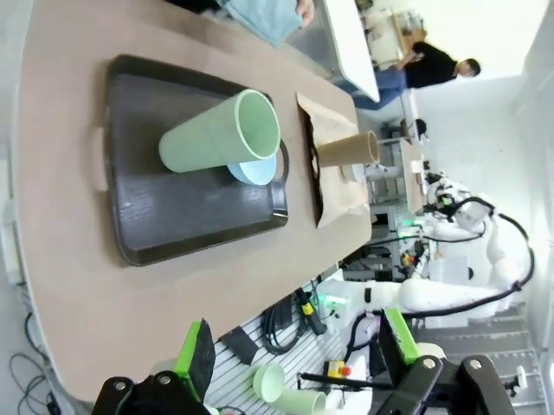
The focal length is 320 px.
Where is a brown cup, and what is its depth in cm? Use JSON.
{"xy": [357, 149], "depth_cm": 78.4}
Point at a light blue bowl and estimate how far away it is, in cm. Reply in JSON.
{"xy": [258, 172], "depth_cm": 53.9}
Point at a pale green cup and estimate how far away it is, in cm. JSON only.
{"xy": [237, 131], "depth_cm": 33.5}
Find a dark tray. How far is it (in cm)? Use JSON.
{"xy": [170, 215], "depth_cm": 44.0}
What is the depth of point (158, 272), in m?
0.417
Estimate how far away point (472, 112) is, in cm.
442.5
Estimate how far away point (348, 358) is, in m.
1.262
